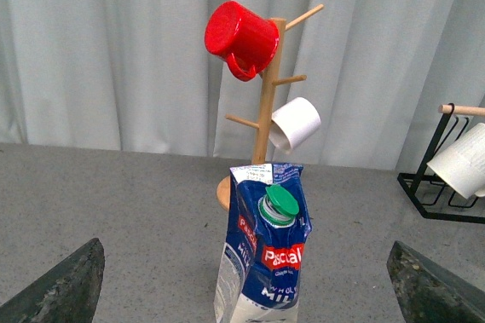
Which is closer to the gripper's fingertips, the small white cup at column 297, row 123 or the red mug at column 239, row 37? Tell me briefly.
the red mug
